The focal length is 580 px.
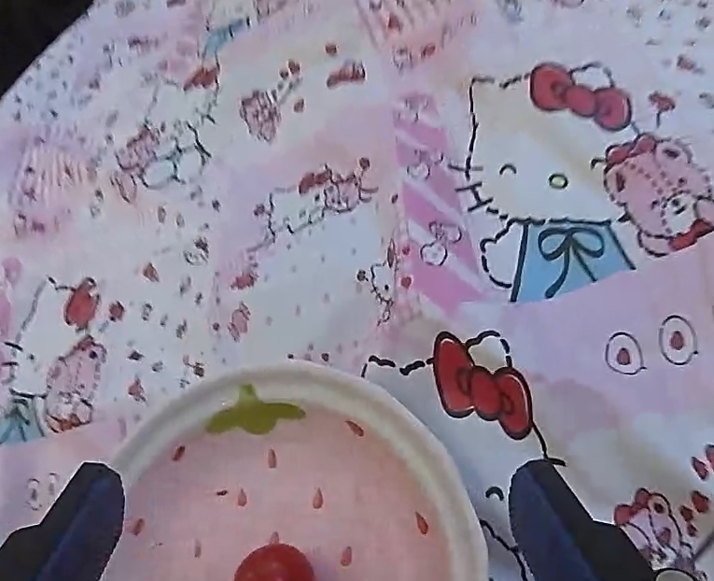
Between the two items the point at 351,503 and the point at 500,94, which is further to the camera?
the point at 500,94

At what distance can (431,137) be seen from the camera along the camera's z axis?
0.289 metres

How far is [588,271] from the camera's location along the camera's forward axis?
0.212m

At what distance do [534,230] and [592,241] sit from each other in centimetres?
2.6

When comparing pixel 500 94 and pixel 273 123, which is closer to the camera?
pixel 500 94

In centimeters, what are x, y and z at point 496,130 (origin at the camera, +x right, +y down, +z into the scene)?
(6.9, -7.9, 27.0)

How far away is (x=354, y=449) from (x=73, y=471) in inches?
6.47

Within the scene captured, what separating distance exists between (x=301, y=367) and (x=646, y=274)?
0.474ft

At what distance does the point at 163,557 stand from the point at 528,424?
0.181 meters

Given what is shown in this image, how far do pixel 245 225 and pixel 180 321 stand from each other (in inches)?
2.60

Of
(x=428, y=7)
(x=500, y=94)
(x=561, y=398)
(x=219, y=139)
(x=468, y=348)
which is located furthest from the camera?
(x=219, y=139)

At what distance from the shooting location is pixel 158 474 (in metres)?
0.258

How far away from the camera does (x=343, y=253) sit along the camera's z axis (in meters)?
0.272

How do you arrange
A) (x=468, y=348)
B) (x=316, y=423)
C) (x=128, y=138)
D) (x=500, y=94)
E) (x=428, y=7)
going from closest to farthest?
(x=468, y=348)
(x=316, y=423)
(x=500, y=94)
(x=428, y=7)
(x=128, y=138)

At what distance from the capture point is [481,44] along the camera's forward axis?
11.97 inches

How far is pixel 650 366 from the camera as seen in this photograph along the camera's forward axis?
18.3cm

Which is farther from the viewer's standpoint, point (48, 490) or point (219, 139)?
point (219, 139)

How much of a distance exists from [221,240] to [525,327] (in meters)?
0.185

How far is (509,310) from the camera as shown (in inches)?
8.41

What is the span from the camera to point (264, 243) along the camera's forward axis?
0.304 m

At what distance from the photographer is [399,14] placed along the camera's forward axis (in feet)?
1.162

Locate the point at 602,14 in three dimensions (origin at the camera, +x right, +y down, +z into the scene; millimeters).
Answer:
(138, -154, 274)

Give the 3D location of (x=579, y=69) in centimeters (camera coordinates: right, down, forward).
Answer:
(11.3, -11.2, 26.1)
